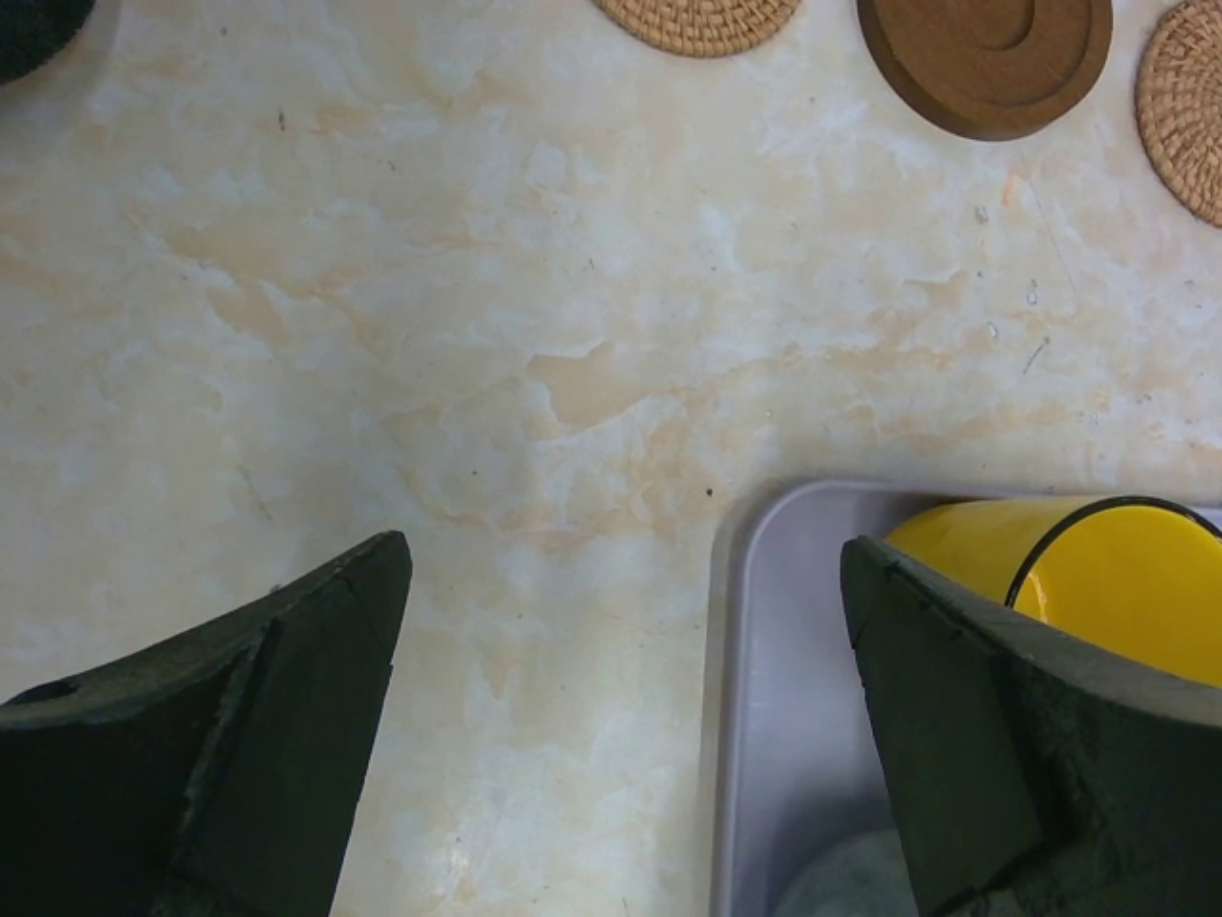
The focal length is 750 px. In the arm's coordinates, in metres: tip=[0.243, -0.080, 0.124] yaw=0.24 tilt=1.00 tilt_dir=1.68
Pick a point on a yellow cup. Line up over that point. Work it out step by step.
Yellow cup: pixel (1121, 572)
Spot straight below the gripper: (565, 553)
Gap right in the picture ≈ 0.175 m
Gap up in the picture ≈ -0.007 m
Picture right, in the arm's axes = (cos(yaw), sin(yaw)) = (cos(0.24), sin(0.24)) = (0.971, 0.238)
Picture up, in the arm's axes = (-sin(yaw), cos(yaw)) = (-0.238, 0.971)
Move = gap right × picture right + gap up × picture up = 0.175 × (0.971, 0.238) + (-0.007) × (-0.238, 0.971) = (0.172, 0.035) m
Target = tip + move = (0.243, -0.080) + (0.172, 0.035) = (0.415, -0.045) m
Length of the move = √(0.172² + 0.035²) = 0.176 m
Lined up before the move (within 0.02 m)? 0.176 ≥ 0.02, so no
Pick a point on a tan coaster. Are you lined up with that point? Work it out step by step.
Tan coaster: pixel (1180, 65)
Spot straight below the gripper: (565, 553)
Gap right in the picture ≈ 0.262 m
Gap up in the picture ≈ 0.206 m
Picture right, in the arm's axes = (cos(yaw), sin(yaw)) = (cos(0.24), sin(0.24)) = (0.971, 0.238)
Picture up, in the arm's axes = (-sin(yaw), cos(yaw)) = (-0.238, 0.971)
Move = gap right × picture right + gap up × picture up = 0.262 × (0.971, 0.238) + 0.206 × (-0.238, 0.971) = (0.205, 0.262) m
Target = tip + move = (0.243, -0.080) + (0.205, 0.262) = (0.448, 0.182) m
Length of the move = √(0.205² + 0.262²) = 0.333 m
Lined up (within 0.02 m)? 0.333 ≥ 0.02, so no
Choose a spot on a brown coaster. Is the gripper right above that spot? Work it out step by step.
Brown coaster: pixel (986, 67)
Spot straight below the gripper: (565, 553)
Gap right in the picture ≈ 0.165 m
Gap up in the picture ≈ 0.190 m
Picture right, in the arm's axes = (cos(yaw), sin(yaw)) = (cos(0.24), sin(0.24)) = (0.971, 0.238)
Picture up, in the arm's axes = (-sin(yaw), cos(yaw)) = (-0.238, 0.971)
Move = gap right × picture right + gap up × picture up = 0.165 × (0.971, 0.238) + 0.190 × (-0.238, 0.971) = (0.115, 0.224) m
Target = tip + move = (0.243, -0.080) + (0.115, 0.224) = (0.358, 0.144) m
Length of the move = √(0.115² + 0.224²) = 0.252 m
Lined up (within 0.02 m)? 0.252 ≥ 0.02, so no
